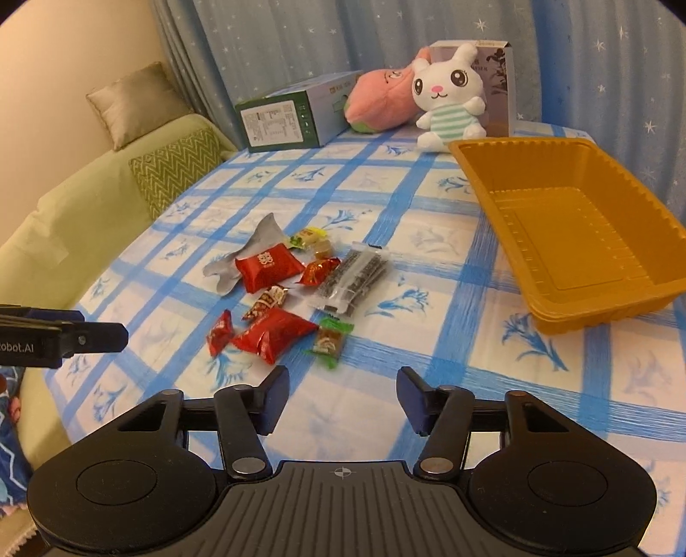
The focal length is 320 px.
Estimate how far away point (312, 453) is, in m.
0.203
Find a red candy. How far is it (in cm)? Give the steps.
Location: (272, 265)
Opposite edges: (242, 277), (294, 257)
Span in the image = sqrt((294 - 242)^2 + (277 - 257)^2) = 56 px
Real span ≈ 6.0 cm
Distance = focal length * real span / span in the image = 320 * 6.0 / 56 = 34.3 cm
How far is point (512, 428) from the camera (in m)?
0.067
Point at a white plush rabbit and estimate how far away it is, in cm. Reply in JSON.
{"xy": [449, 89], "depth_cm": 39.3}
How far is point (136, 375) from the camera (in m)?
0.287
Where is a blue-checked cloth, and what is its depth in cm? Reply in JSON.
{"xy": [449, 314], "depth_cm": 26.0}
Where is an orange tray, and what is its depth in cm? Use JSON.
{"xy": [594, 250], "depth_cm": 26.0}
